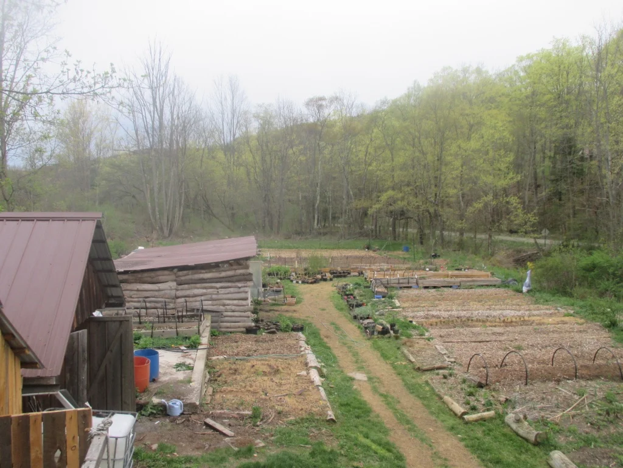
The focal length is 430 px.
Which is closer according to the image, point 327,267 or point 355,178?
point 327,267

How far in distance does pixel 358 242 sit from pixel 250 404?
33.4 meters

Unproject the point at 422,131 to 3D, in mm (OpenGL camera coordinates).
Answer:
(8870, 8141, -34438)

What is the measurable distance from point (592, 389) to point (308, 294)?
12.8 meters

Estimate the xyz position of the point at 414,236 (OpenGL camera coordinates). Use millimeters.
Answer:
(10085, -269, -42406)

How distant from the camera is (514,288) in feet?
67.4

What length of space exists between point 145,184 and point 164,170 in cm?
310

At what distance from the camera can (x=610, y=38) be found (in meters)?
23.5

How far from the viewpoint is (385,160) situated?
4078cm

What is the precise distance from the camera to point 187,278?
13.4 m

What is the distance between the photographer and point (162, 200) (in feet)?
135

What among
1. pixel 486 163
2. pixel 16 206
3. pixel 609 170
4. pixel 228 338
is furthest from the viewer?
pixel 486 163

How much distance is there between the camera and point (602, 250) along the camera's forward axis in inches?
853

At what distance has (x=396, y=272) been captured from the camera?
23578mm

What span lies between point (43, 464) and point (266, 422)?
14.2 feet

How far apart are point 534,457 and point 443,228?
116 feet

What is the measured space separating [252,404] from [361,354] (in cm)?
506

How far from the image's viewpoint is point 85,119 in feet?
131

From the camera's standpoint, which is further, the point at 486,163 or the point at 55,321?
the point at 486,163

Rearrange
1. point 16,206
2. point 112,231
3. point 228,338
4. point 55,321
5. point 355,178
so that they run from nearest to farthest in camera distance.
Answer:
point 55,321, point 228,338, point 16,206, point 112,231, point 355,178

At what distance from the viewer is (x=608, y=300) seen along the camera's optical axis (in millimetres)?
15992

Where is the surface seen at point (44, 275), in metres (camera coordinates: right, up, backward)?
(-3.06, -0.48, -4.94)
